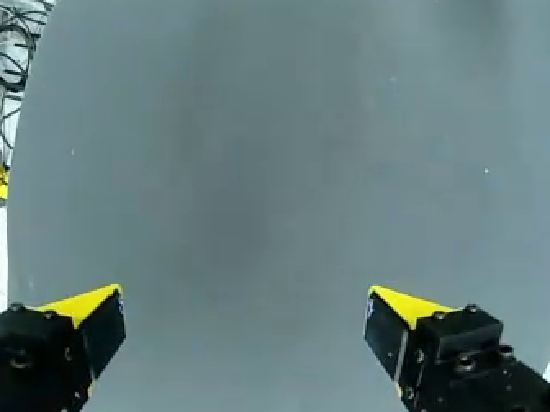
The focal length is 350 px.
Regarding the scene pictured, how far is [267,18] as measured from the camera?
0.244m

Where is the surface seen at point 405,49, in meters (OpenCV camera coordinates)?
(0.116, -0.130, 0.260)

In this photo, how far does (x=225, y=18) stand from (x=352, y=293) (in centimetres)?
25.1

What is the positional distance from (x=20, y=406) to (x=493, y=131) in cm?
37.0

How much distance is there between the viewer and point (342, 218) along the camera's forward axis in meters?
0.275

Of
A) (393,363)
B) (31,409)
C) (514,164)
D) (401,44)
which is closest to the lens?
(31,409)

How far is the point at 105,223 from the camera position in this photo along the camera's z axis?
0.834 ft

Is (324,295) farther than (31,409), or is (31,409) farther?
(324,295)

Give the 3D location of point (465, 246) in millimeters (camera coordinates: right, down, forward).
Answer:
(184, 44, 295)

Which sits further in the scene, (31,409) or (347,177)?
(347,177)

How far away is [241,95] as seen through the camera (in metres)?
0.251

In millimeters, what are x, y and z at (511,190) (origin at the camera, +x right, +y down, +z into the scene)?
(245, -7, 294)

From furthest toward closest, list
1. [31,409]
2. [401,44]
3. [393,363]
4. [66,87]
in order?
[401,44] > [66,87] > [393,363] > [31,409]

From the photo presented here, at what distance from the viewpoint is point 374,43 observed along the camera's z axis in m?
0.256

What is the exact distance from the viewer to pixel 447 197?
285mm

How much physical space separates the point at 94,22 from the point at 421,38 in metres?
0.286

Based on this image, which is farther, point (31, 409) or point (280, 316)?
point (280, 316)

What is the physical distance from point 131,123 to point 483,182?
1.047 ft

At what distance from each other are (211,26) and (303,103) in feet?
0.313

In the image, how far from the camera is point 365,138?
10.52 inches

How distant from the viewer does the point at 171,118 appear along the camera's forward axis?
9.76 inches

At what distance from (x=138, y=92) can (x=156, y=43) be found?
42mm

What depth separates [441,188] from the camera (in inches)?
11.12
